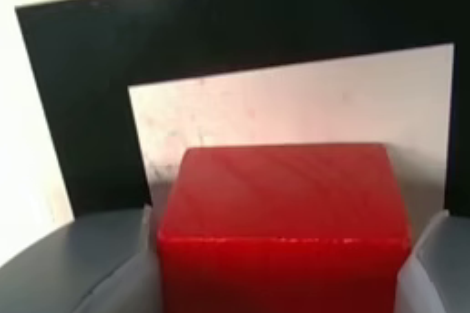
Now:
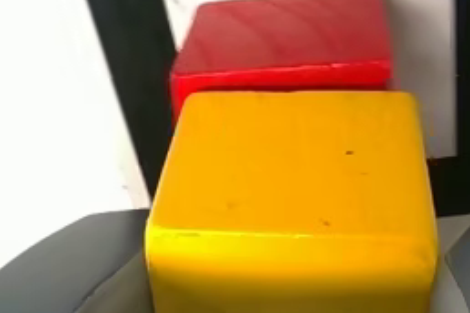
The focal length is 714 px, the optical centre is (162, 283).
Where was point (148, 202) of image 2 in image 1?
out of view
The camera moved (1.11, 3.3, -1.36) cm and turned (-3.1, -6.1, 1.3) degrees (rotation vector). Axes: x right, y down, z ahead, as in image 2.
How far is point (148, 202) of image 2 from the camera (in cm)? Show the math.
In image 1: out of view, so can't triangulate
Depth ≈ 19.8 cm
